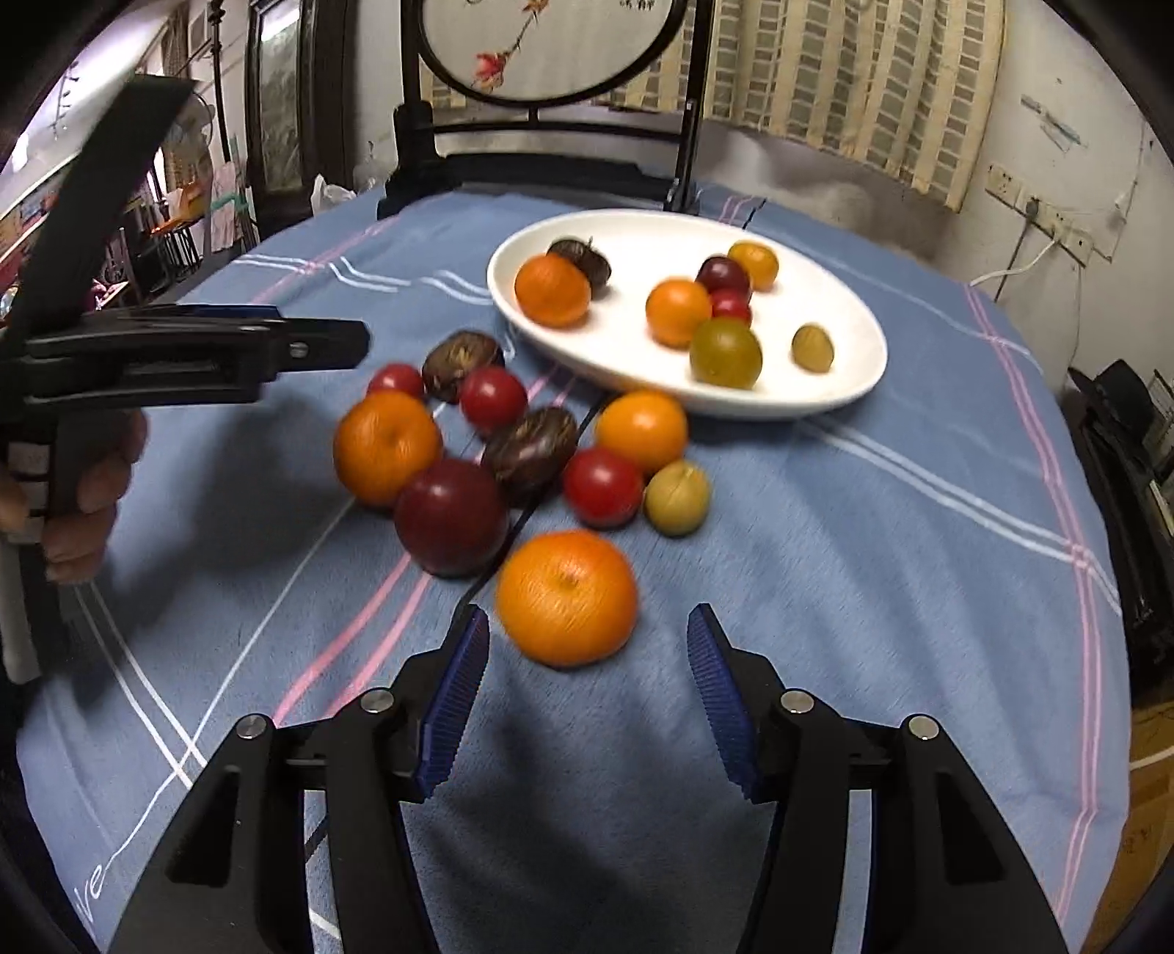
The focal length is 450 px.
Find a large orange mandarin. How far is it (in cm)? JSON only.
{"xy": [569, 601], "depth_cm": 12.5}
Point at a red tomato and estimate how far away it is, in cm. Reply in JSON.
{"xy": [601, 481], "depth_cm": 16.0}
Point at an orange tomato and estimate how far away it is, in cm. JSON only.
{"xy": [679, 306], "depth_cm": 22.5}
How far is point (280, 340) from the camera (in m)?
0.110
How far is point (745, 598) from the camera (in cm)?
16.0
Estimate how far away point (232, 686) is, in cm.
11.9
